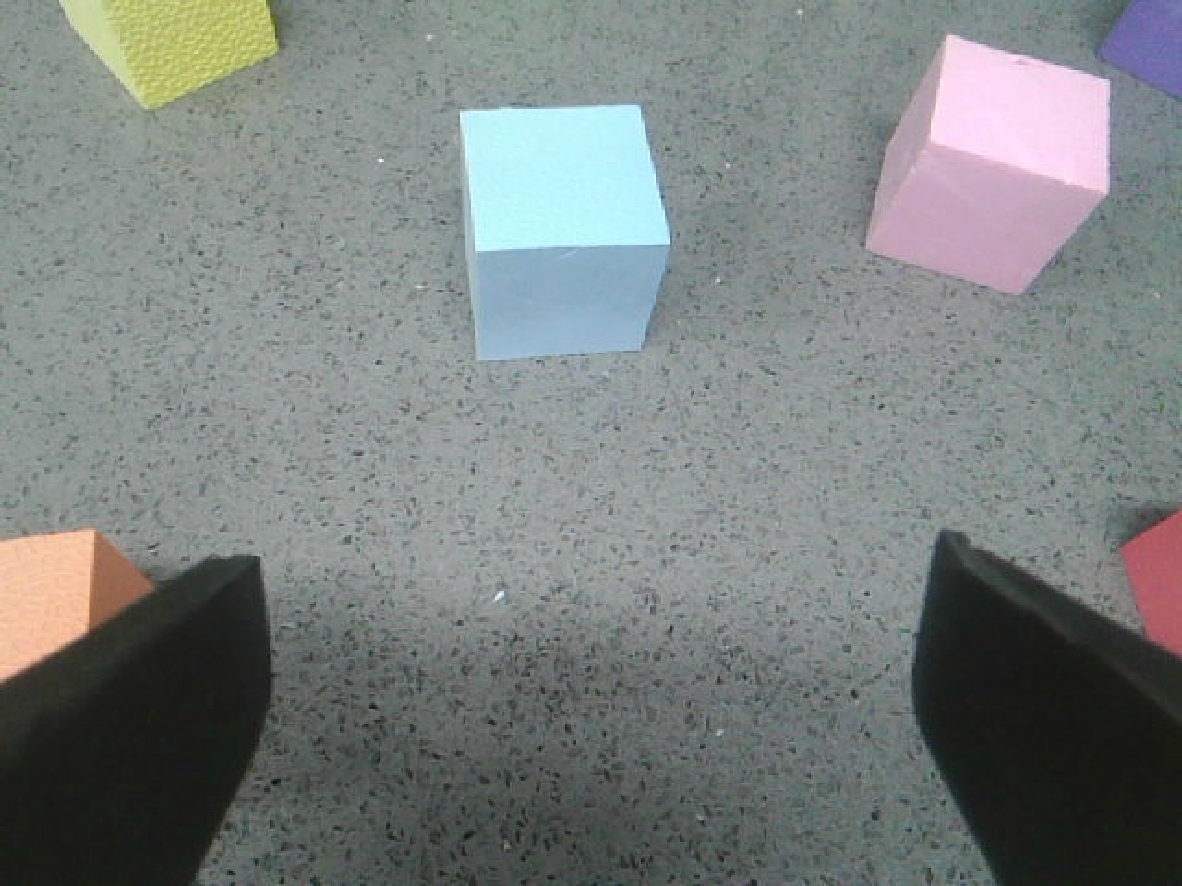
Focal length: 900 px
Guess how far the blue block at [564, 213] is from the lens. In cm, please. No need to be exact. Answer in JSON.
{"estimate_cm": 28}
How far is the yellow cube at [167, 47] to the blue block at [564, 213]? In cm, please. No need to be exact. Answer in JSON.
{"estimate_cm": 18}
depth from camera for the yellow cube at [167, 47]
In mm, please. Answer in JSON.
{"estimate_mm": 347}
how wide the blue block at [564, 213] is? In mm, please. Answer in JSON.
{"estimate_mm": 61}
